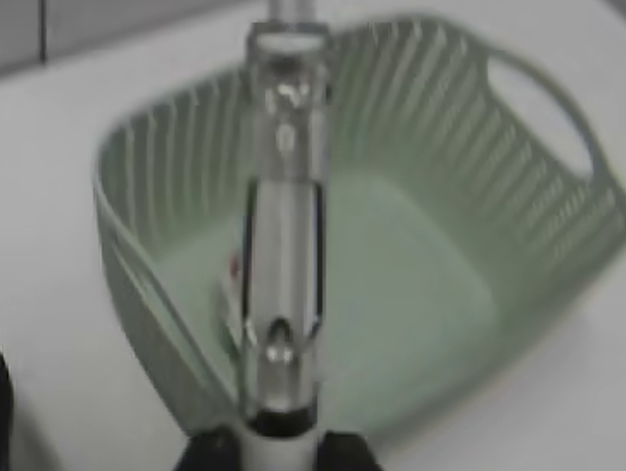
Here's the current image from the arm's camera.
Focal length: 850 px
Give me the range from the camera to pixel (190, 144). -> 35.4 centimetres.
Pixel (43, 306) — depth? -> 34.9 centimetres.
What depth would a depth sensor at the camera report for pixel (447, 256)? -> 41.6 centimetres.
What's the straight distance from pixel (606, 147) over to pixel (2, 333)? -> 33.6 centimetres.
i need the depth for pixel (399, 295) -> 39.7 centimetres.
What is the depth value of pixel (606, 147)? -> 48.7 centimetres.
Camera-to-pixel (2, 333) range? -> 33.8 centimetres.
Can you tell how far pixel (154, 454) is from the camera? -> 32.9 centimetres.
